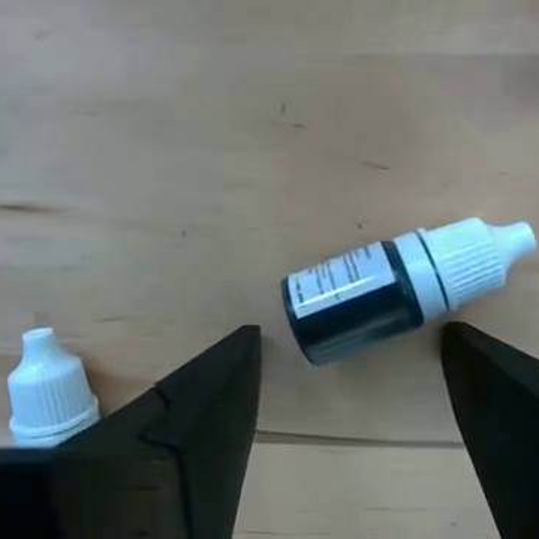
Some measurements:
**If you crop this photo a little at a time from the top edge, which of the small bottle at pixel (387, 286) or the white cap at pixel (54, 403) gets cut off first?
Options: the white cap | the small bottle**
the small bottle

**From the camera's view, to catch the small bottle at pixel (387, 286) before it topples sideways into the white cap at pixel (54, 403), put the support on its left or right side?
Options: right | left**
left

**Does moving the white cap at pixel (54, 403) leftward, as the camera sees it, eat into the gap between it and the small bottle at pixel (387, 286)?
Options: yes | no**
no

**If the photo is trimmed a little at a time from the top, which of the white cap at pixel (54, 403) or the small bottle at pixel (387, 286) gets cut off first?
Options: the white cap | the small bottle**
the small bottle

